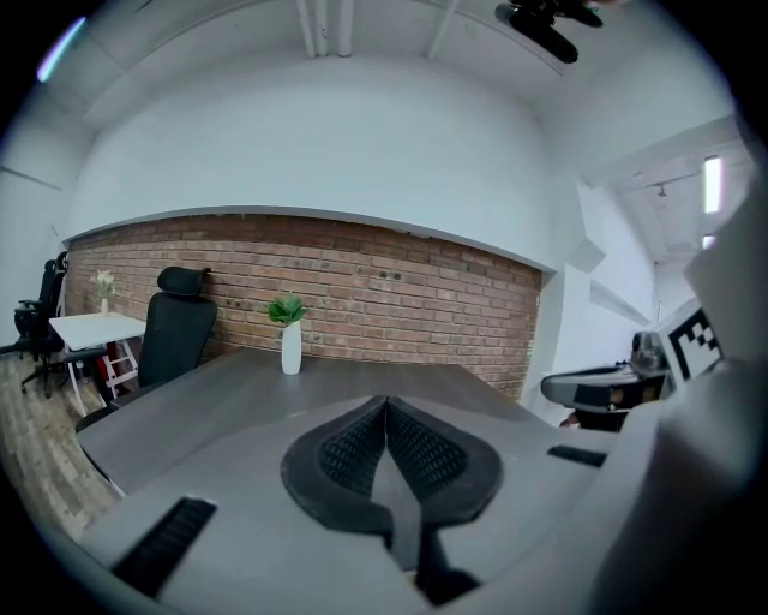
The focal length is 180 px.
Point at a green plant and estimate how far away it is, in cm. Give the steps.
Location: (286, 310)
Opposite edges: (268, 314), (303, 307)
Span in pixels = √((303 - 268)² + (314 - 307)²) = 36 px
True span ≈ 12.5 cm
Distance = focal length × true span / span in pixels = 180 × 12.5 / 36 = 62.5 cm
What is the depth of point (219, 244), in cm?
74.7
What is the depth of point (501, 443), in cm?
35.7
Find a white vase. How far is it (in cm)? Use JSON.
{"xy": [292, 334], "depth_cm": 61.8}
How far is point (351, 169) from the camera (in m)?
0.70
